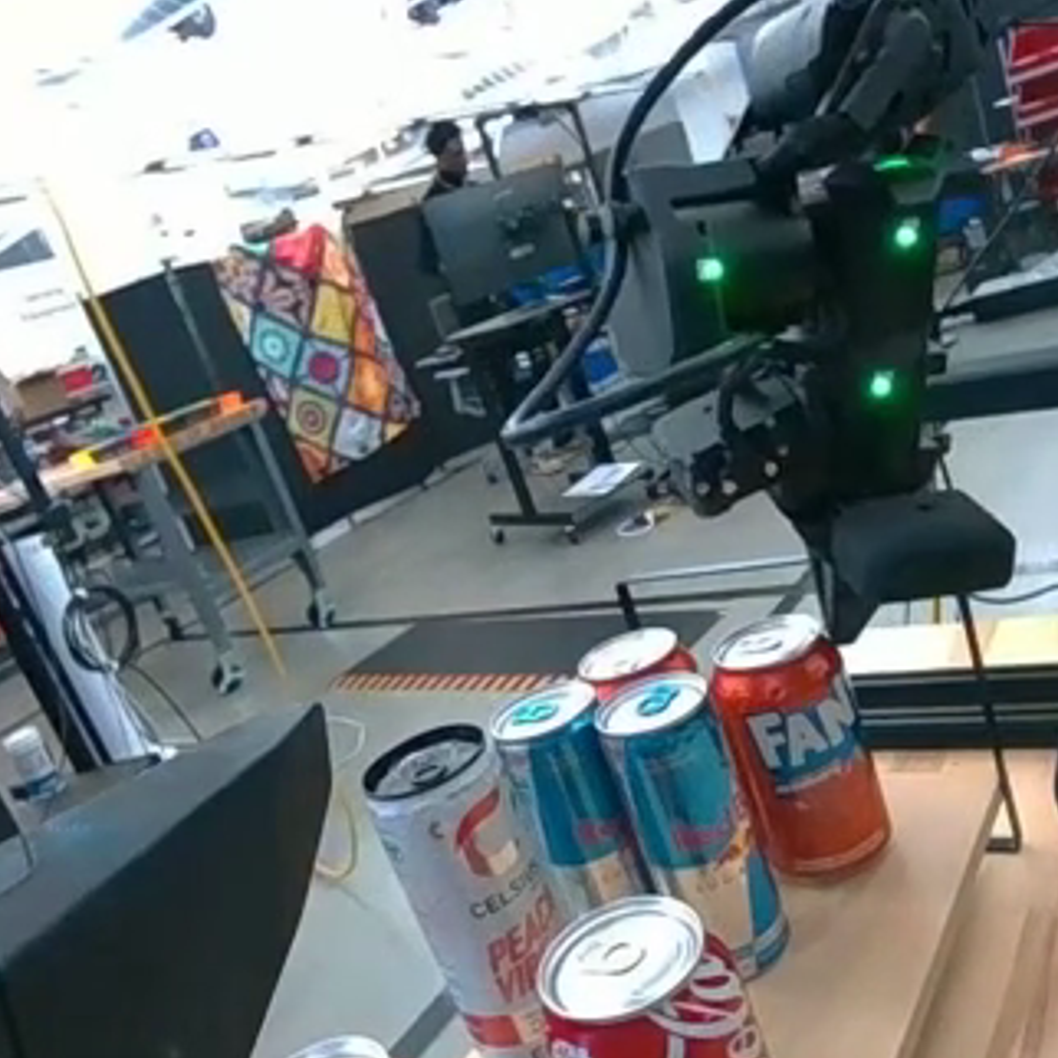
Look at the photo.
Toward the orange can at pixel (777, 685), does the red cola can at pixel (652, 1030) need to move up or down in the image?
Answer: up
Can you confirm whether the blue-and-silver can at pixel (662, 734) is narrower than 0.1 m? (yes/no)
Answer: yes
To bring the silver-topped can at pixel (464, 849) to the orange can at pixel (777, 685), should the robot move it toward the left or the right side of the image?
Answer: right
Measured against the silver-topped can at pixel (464, 849), does the red cola can at pixel (652, 1030) sit left or right in the frame?
Answer: right
Going by the picture alone, is the blue-and-silver can at pixel (662, 734) up or down from the red cola can at pixel (652, 1030)? One word.
Answer: up
Getting the blue-and-silver can at pixel (662, 734) to the silver-topped can at pixel (464, 849) means moving it which way on screen, right or left?
Answer: left
Please state whether the orange can at pixel (777, 685) is down or up from the silver-topped can at pixel (464, 849) in the image frame.
Answer: up
